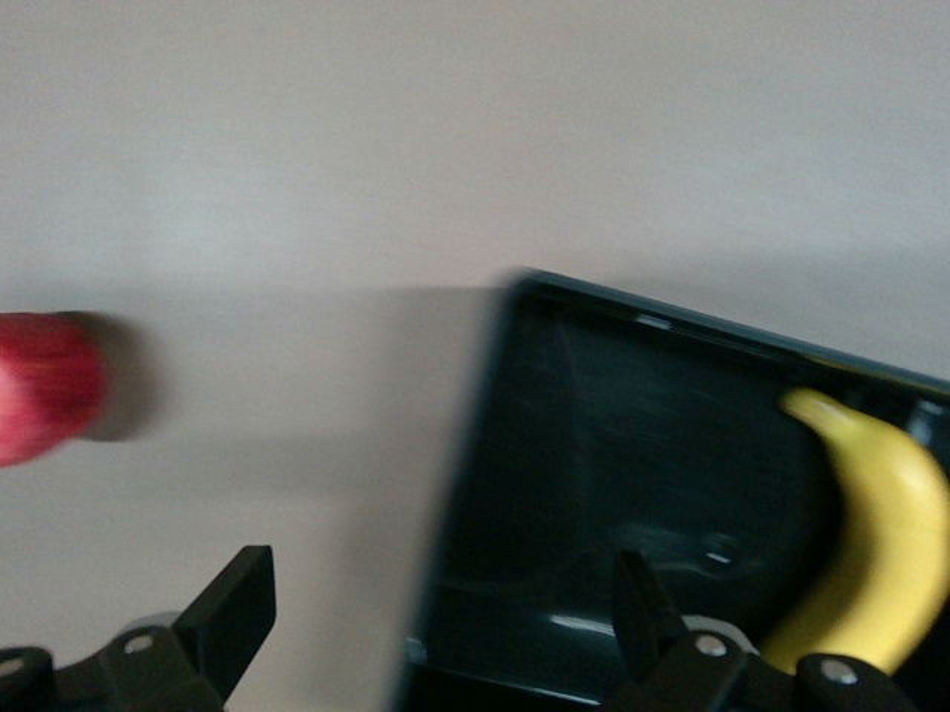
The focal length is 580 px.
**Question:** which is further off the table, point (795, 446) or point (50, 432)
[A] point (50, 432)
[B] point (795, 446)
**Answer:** A

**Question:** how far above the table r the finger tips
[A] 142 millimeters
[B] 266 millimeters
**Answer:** A

